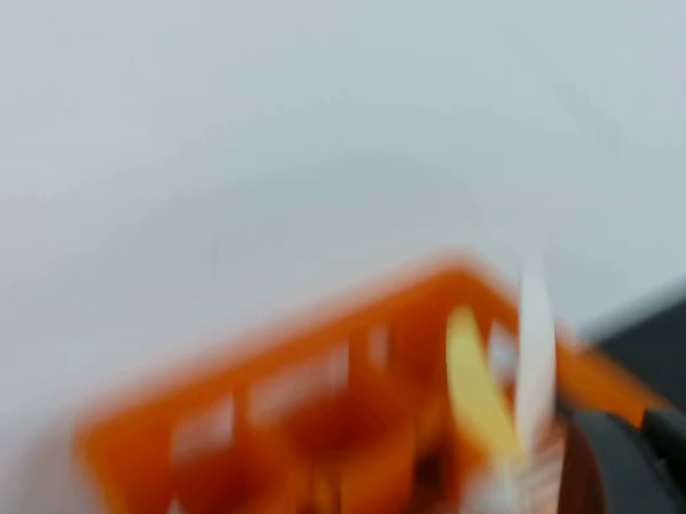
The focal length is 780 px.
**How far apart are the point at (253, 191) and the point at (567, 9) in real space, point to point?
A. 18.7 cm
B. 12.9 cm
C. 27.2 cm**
A

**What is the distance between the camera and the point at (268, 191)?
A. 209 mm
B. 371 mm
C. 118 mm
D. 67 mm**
B

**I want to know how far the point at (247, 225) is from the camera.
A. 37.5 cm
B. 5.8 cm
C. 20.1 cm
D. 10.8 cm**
A

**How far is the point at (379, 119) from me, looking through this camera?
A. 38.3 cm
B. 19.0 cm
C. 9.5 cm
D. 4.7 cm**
A

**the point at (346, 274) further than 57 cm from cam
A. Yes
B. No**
B

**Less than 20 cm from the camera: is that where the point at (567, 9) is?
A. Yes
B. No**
B

